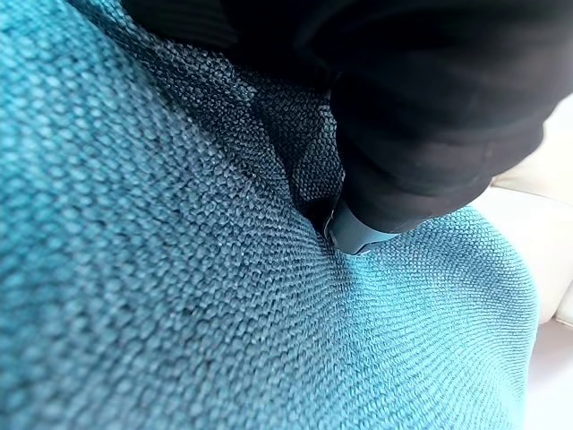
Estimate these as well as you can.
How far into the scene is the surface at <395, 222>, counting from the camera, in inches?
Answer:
approximately 3.0in
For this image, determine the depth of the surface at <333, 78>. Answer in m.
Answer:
approximately 0.074m
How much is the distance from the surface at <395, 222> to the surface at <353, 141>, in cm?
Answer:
approximately 2.5cm
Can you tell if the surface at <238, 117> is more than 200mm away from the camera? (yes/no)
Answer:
no
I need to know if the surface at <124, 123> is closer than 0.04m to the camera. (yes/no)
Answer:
no
